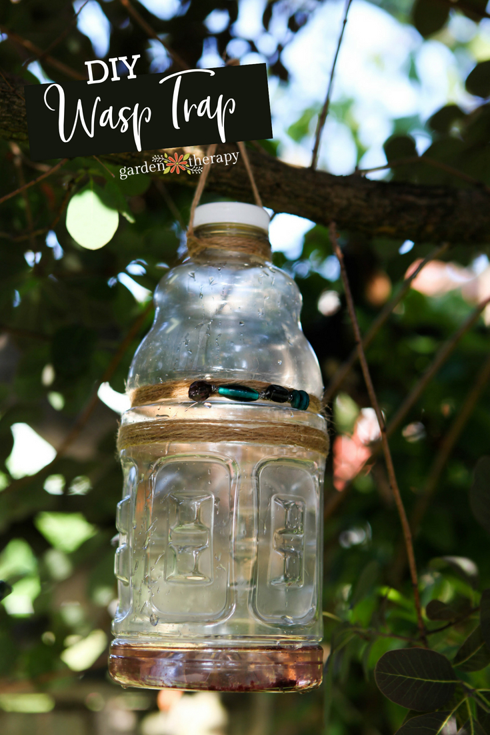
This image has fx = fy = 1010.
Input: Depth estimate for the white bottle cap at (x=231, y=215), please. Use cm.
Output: 57.5
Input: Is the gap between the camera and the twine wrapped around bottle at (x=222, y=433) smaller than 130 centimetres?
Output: Yes.
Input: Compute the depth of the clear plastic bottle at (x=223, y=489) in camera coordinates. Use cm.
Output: 58.2
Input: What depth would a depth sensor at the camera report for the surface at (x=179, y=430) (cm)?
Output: 54.5
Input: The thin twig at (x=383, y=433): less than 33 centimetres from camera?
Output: No.
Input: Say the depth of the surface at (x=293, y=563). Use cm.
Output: 59.2
